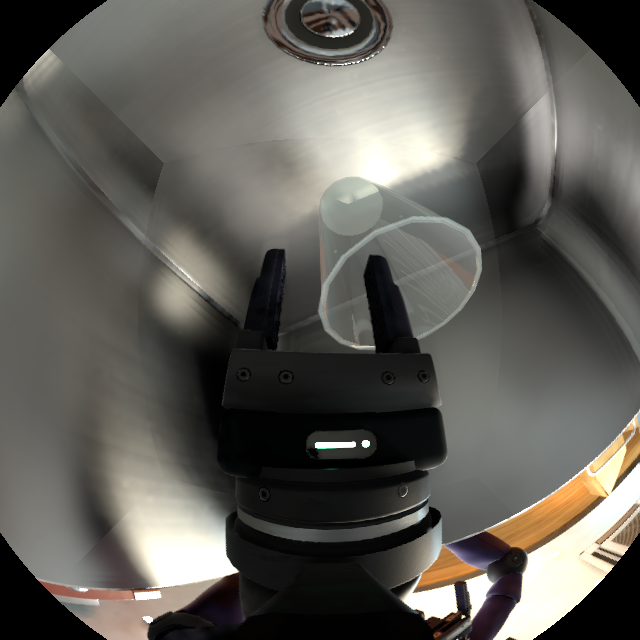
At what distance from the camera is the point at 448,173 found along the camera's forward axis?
0.162 metres

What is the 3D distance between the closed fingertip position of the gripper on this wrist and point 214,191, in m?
0.118

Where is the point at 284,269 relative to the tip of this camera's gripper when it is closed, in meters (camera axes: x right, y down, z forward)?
(-0.022, 0.006, -0.010)

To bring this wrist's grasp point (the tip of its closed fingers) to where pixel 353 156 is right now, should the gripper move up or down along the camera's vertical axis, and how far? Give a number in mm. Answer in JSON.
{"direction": "up", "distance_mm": 97}

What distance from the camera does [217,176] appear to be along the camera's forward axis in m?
0.145

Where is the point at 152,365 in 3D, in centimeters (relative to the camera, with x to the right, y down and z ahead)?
(-13.3, 3.6, 14.8)

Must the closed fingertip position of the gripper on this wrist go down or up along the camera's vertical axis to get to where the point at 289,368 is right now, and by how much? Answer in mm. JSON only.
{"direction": "down", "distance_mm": 47}

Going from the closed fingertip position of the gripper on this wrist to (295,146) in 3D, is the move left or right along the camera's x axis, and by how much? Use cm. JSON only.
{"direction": "left", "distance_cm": 2.2}

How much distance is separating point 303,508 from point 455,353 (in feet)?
0.684

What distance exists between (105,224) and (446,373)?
33.8 centimetres

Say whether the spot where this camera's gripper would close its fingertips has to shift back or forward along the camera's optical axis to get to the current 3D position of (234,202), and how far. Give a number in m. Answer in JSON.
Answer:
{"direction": "forward", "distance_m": 0.039}

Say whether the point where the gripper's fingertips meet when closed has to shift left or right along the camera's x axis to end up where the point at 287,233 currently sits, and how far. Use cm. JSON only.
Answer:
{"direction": "left", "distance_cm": 3.3}

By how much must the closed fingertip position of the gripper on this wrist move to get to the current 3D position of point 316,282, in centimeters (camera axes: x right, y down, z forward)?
(-0.7, -0.8, 12.2)

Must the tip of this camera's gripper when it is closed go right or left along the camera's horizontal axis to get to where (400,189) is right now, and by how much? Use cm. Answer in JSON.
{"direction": "right", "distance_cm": 6.8}

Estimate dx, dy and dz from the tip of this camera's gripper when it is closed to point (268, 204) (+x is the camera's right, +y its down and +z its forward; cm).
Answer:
(-4.6, -6.4, 4.7)

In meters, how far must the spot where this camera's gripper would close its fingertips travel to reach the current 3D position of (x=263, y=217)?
0.094

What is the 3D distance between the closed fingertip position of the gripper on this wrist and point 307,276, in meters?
0.116

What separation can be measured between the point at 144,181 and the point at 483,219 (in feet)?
1.123

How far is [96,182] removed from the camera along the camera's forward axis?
0.354ft

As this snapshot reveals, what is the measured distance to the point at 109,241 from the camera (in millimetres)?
130
